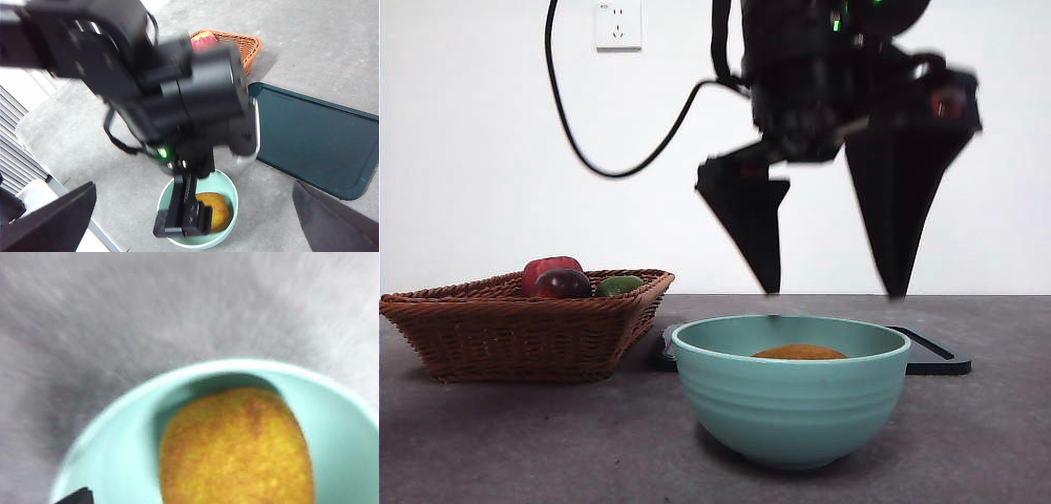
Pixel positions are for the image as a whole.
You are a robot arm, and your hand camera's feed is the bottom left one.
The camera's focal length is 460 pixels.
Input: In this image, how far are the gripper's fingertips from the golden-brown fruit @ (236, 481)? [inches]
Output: 1.3 inches
